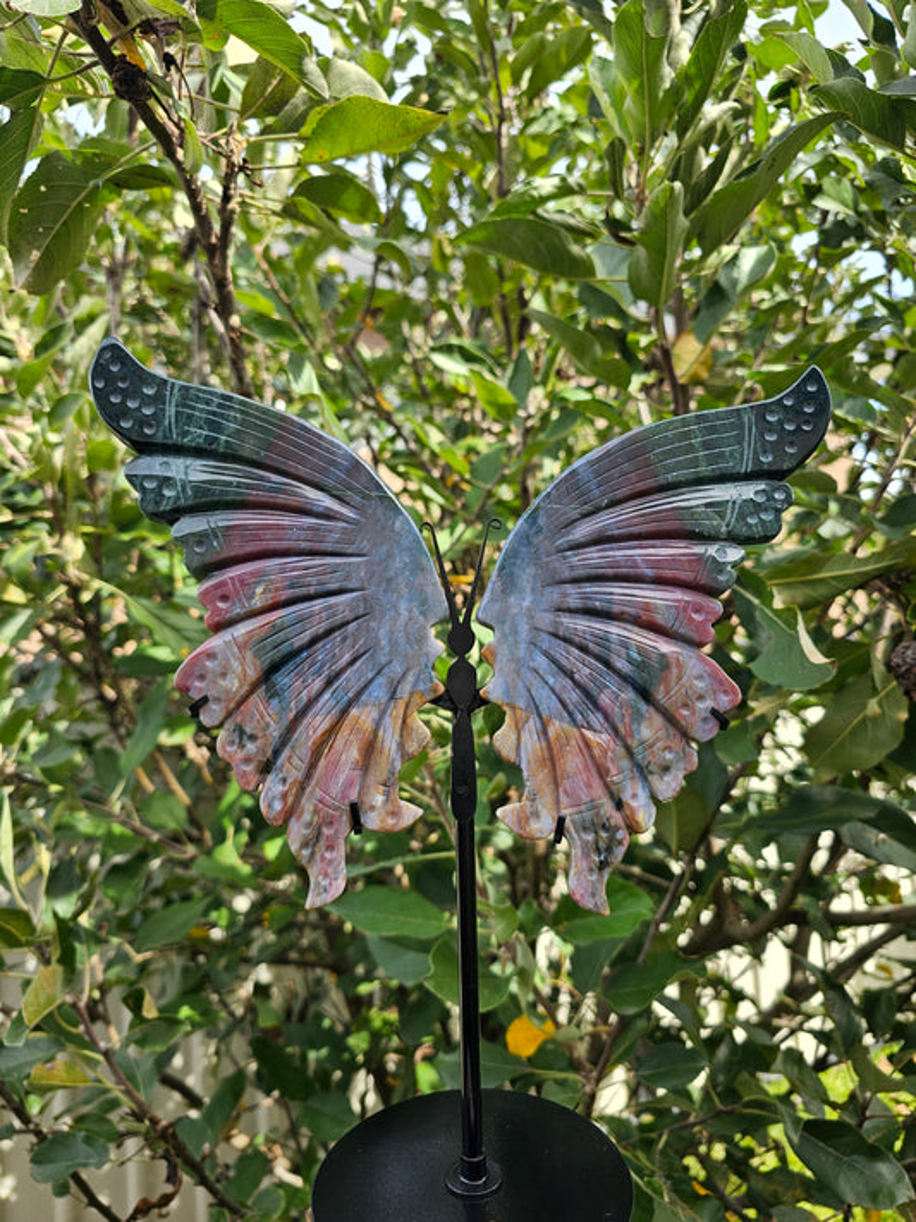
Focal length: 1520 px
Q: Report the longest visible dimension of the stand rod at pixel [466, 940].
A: 18 cm.
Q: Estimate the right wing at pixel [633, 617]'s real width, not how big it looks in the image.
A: 9 cm.
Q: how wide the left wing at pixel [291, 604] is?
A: 9 cm.
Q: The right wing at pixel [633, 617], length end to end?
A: 18 cm.
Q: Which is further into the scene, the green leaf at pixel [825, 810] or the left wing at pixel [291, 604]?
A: The green leaf.
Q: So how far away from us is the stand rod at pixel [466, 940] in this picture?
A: 51 cm.
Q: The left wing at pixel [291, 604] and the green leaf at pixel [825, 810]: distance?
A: 30 cm.
